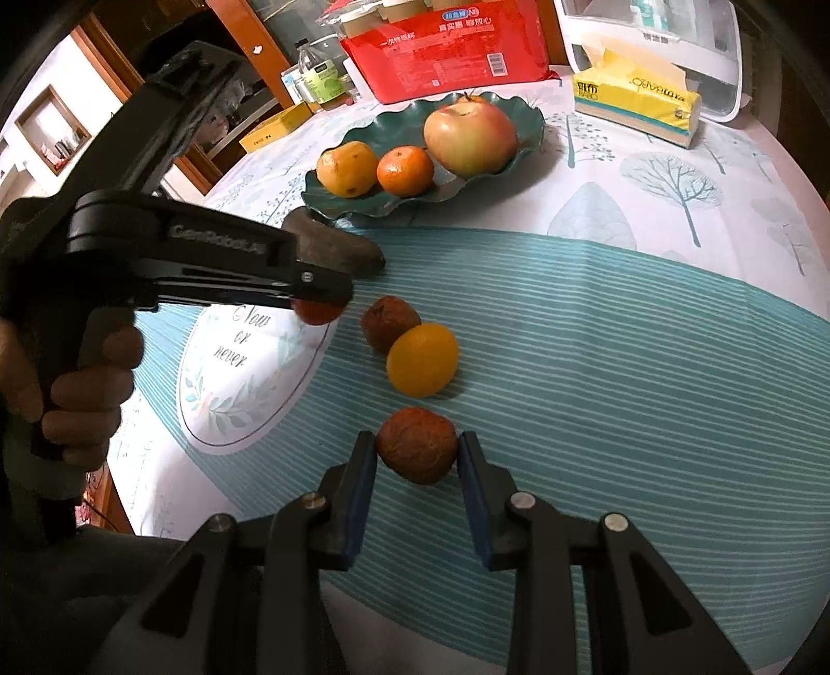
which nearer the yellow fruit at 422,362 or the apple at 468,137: the yellow fruit
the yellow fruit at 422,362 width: 36 millimetres
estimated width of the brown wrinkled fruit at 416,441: 31 millimetres
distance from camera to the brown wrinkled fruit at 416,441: 112 millimetres
